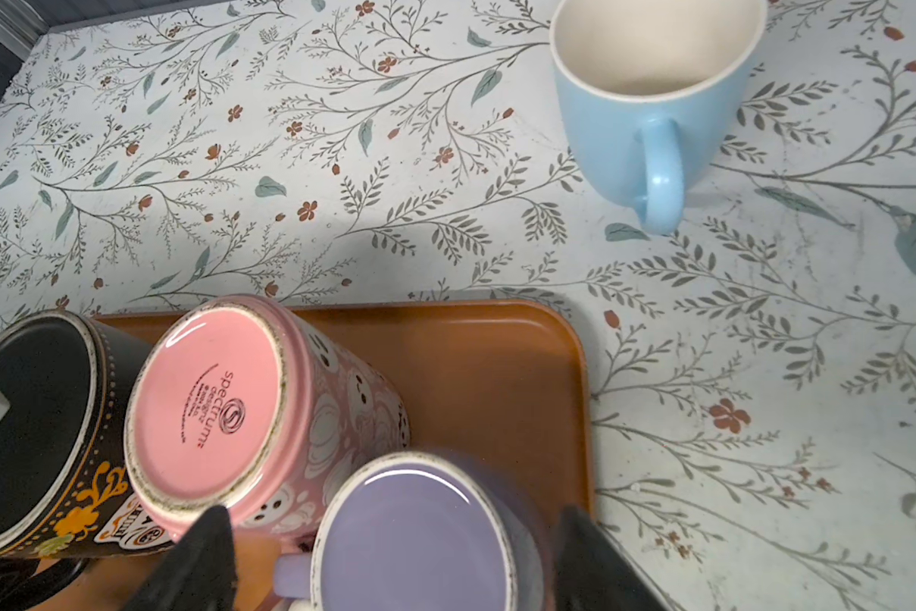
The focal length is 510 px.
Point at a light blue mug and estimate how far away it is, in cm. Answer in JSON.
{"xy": [658, 23], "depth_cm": 25.4}
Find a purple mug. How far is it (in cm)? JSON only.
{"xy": [416, 589], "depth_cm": 17.1}
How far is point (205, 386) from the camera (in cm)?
20.3
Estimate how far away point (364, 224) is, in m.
0.354
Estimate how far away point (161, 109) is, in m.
0.504
